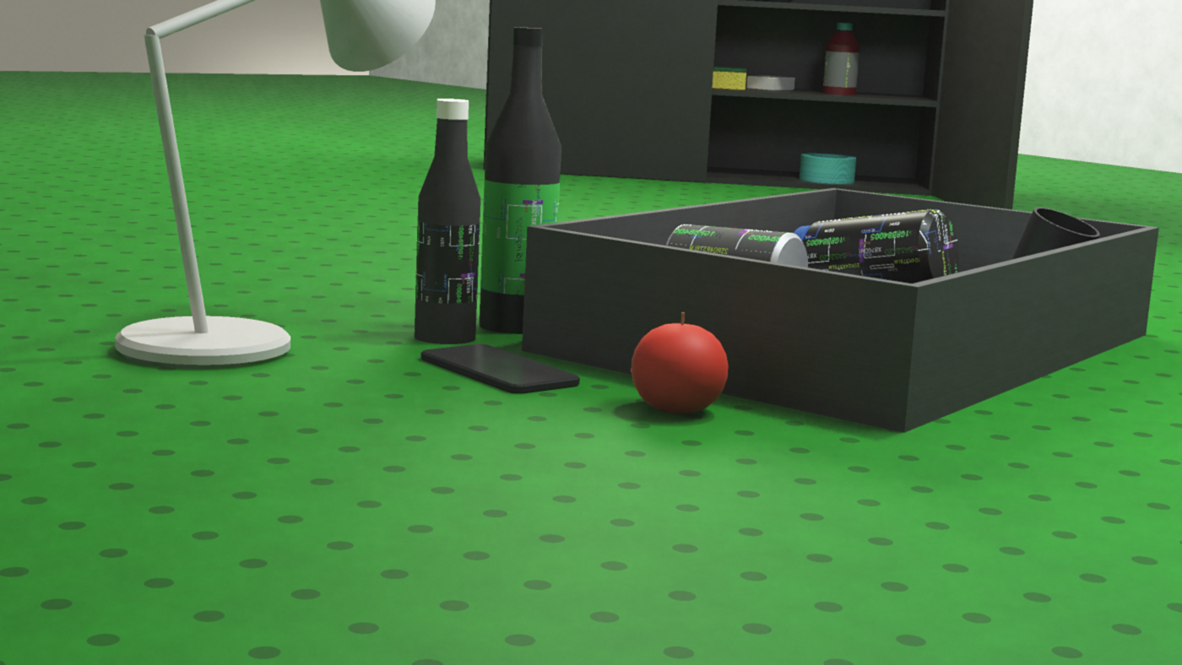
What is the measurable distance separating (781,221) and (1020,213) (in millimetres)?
271

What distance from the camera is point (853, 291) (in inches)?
51.82

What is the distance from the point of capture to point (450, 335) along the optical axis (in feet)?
5.077

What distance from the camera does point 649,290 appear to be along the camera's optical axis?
56.61 inches

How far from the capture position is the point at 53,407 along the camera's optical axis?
1.250 metres

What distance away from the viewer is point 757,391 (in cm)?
138.4

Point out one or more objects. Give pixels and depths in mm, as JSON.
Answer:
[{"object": "bottle", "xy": [517, 186], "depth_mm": 1584}, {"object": "phone", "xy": [500, 369], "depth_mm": 1419}]

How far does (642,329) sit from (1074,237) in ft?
1.756

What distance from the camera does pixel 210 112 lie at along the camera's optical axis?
420.5 centimetres

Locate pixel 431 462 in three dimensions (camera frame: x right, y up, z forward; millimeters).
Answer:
(-114, -93, 1155)

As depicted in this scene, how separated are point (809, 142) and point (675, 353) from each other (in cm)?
208.8

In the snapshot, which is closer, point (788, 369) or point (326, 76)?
point (788, 369)

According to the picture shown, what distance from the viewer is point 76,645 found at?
31.75 inches

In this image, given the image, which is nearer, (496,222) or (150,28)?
(150,28)

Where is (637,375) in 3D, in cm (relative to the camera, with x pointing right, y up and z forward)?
(3.7, -3.5, 131.1)

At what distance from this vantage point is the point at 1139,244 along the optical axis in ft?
5.611

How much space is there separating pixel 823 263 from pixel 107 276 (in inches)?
32.18
